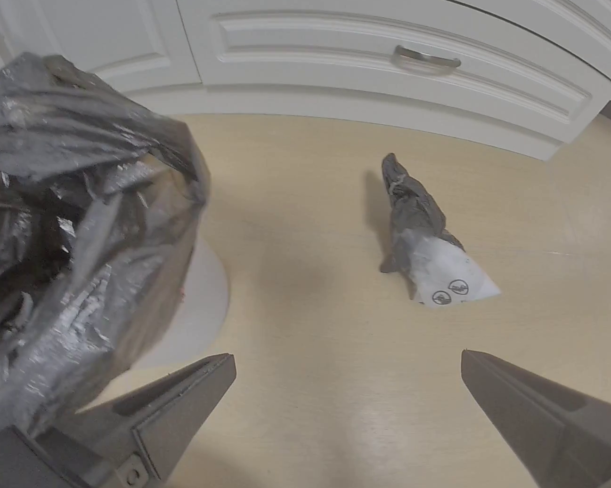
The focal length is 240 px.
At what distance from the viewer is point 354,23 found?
0.274 meters

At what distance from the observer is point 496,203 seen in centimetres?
36.8

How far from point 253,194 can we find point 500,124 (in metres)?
0.502

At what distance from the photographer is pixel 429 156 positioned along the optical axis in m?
0.417

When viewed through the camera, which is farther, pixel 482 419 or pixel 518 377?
pixel 482 419

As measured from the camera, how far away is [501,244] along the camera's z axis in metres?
0.335

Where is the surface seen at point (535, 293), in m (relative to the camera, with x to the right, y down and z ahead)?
(0.377, 0.088, 0.293)

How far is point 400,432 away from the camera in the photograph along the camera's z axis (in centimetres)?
24.3

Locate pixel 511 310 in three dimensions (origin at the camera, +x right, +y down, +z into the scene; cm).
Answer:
(31.3, 10.8, 28.8)

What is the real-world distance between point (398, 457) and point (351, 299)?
8.60 inches

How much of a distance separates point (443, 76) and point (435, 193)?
0.206 meters

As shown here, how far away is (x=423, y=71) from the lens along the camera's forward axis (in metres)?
0.318

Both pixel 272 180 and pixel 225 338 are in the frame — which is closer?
pixel 225 338

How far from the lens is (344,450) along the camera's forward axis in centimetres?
24.1

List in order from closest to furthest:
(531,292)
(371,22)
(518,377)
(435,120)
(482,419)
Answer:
(518,377) < (482,419) < (371,22) < (531,292) < (435,120)

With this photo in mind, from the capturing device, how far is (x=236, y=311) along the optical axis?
1.075 feet

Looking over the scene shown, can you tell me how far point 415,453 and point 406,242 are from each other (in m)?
0.277

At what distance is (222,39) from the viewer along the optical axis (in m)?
0.322

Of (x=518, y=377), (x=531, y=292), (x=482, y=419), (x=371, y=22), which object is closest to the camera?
(x=518, y=377)

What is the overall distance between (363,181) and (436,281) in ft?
0.693

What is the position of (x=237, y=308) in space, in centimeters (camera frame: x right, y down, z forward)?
(-9.4, 8.7, 33.0)

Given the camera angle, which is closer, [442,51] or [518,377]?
[518,377]

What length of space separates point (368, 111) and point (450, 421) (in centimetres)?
53.2
